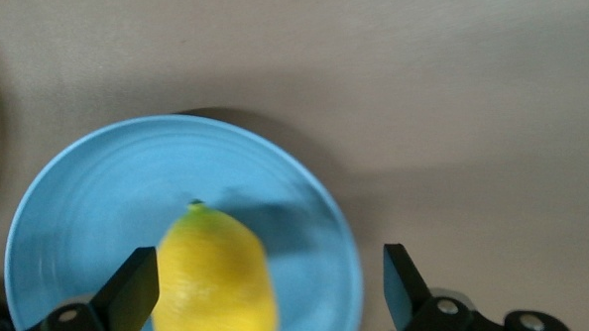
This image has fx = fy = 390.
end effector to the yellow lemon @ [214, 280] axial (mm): 12
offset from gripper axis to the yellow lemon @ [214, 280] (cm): left 3, down 2
